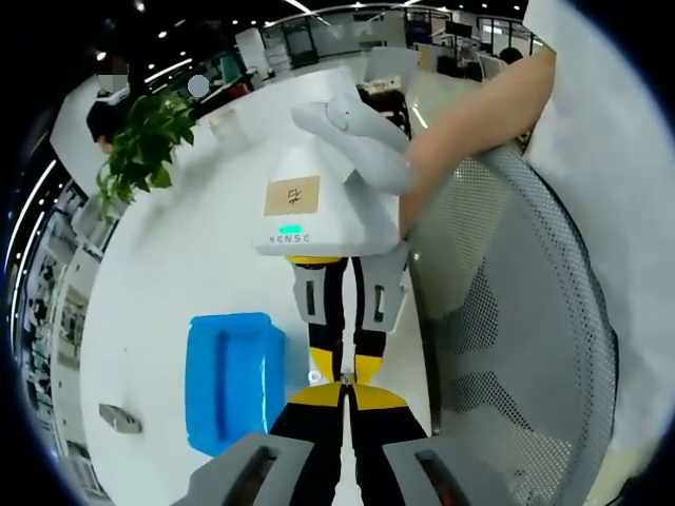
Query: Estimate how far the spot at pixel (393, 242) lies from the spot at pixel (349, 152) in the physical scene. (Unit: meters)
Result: 0.049 m
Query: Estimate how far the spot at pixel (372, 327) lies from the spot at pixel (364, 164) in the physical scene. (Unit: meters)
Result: 0.113 m
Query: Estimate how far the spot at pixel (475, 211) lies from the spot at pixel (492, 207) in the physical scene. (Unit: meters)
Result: 0.024 m
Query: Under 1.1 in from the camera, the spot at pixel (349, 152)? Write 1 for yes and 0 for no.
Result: 0
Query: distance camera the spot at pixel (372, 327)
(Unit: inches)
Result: 6.0 in
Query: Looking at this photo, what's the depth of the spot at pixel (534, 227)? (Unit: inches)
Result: 5.5 in
